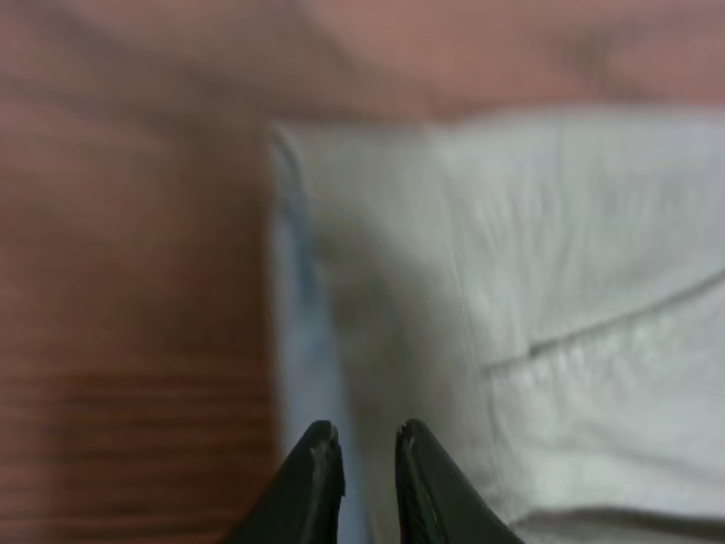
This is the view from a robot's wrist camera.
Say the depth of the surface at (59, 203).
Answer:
About 0.124 m
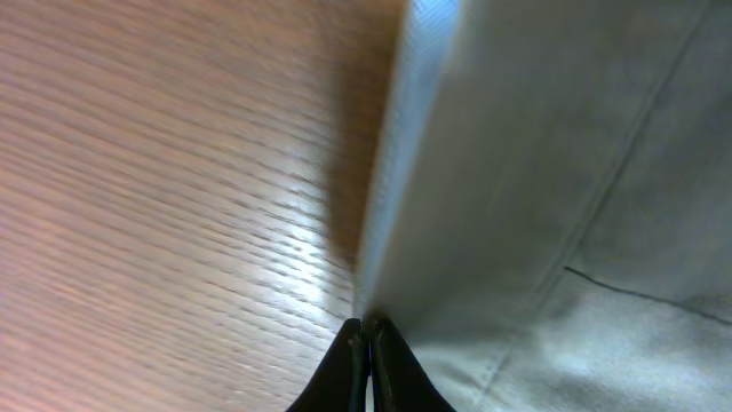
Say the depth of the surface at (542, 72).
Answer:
About 0.081 m
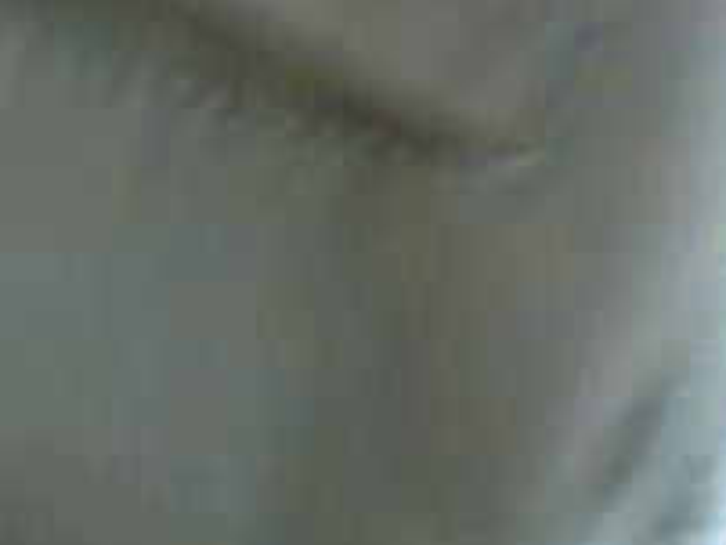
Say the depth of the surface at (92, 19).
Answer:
About 0.109 m
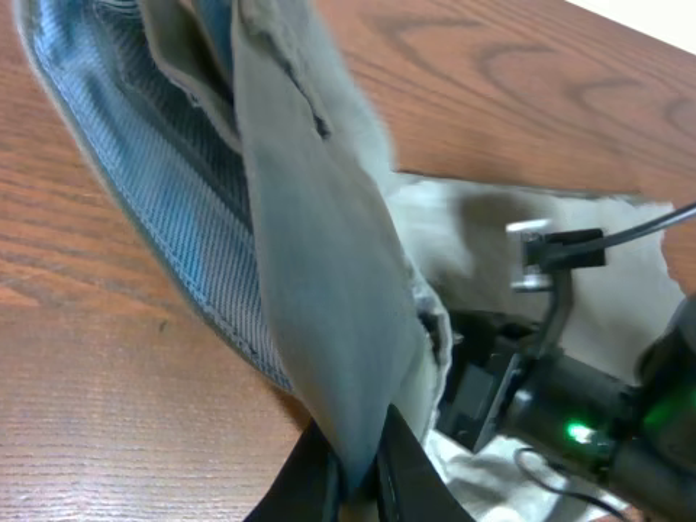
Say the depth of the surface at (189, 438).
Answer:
About 0.279 m
